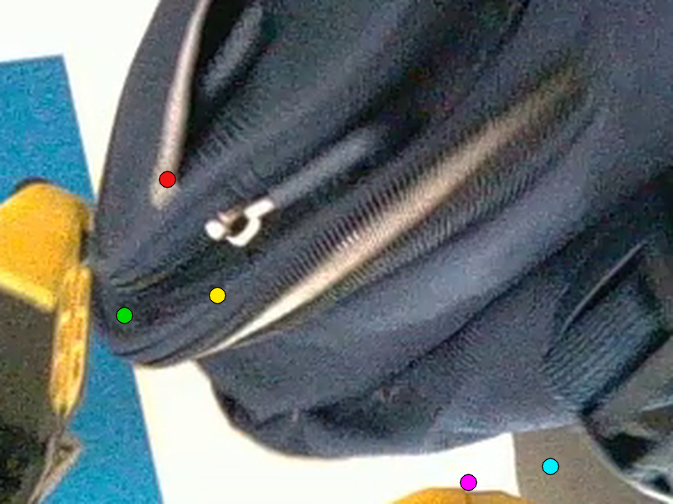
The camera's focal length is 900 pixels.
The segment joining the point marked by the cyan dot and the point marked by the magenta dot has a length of 0.140 meters.
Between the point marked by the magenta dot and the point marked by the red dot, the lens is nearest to the point marked by the red dot.
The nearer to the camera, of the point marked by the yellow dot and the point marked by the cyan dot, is the point marked by the yellow dot.
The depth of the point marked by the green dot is 0.219 meters.
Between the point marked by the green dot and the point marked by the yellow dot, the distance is 0.039 meters.
